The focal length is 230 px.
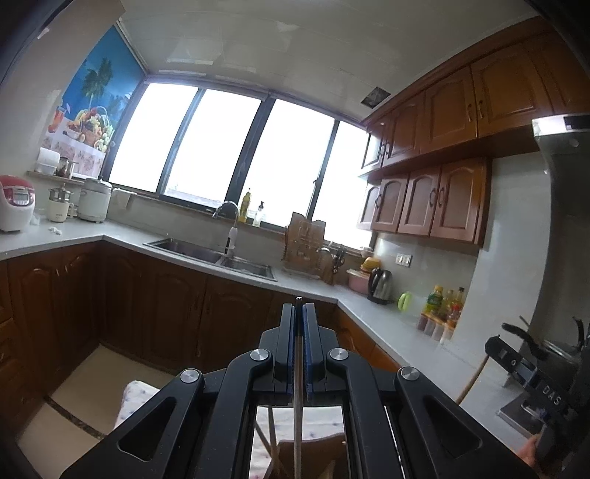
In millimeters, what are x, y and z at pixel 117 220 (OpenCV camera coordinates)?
(-1445, -250, 1503)

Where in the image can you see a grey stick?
[297,424]

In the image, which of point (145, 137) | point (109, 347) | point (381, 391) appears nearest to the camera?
point (381, 391)

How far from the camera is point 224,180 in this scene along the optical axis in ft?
5.52

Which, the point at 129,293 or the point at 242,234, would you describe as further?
the point at 242,234

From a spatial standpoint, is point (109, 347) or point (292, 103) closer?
point (109, 347)

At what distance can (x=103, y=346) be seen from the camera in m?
1.09

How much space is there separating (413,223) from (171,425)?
1.41 m

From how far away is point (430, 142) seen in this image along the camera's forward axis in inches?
41.25

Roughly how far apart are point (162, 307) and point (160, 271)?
0.679 ft

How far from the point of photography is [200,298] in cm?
114.2

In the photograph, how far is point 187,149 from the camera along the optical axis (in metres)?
1.60

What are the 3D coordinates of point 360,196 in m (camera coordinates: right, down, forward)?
(0.569, -0.467, 1.946)

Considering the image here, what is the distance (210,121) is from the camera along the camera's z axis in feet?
5.31

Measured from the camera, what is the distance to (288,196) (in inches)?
71.19

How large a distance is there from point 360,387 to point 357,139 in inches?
86.73

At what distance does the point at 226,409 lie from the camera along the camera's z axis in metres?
0.05

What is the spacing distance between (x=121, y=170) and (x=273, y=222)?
1.42m
